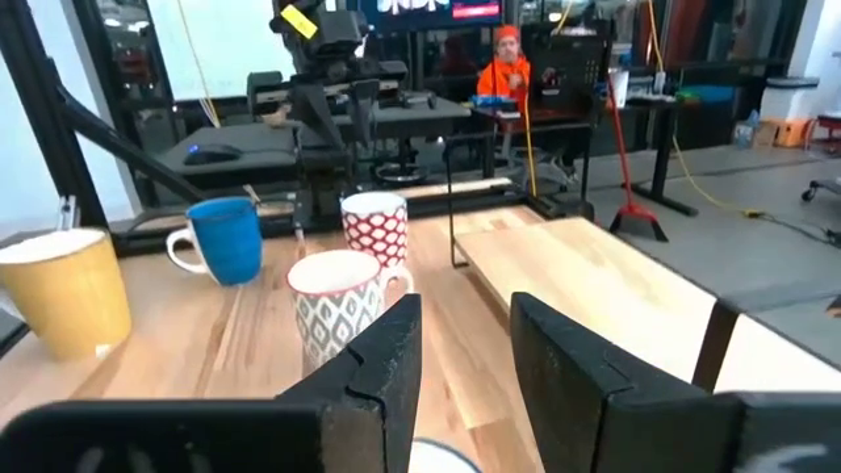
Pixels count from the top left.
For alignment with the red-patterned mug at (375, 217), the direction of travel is left.
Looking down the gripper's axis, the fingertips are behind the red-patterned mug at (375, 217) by thirty-nine centimetres.
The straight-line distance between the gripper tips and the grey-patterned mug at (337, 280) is twenty-nine centimetres.
